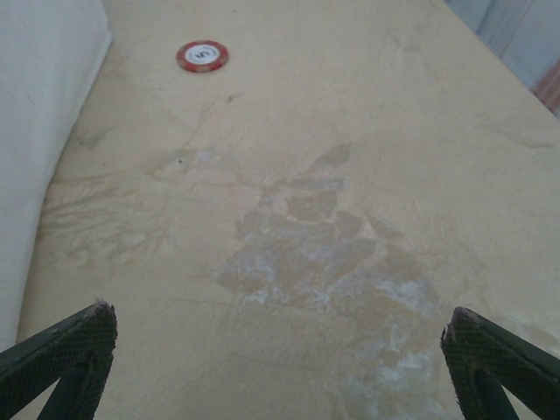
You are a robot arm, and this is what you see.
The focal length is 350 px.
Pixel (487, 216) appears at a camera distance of 19 cm.
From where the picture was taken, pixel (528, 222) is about 19 cm away.
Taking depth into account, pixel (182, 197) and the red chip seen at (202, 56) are 13 cm apart.
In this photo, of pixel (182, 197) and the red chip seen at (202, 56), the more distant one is the red chip seen at (202, 56).
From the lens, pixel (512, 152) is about 22 cm away.
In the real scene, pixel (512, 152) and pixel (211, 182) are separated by 19 cm, point to point.
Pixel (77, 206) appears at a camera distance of 19 cm.
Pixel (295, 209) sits 19 cm from the camera.
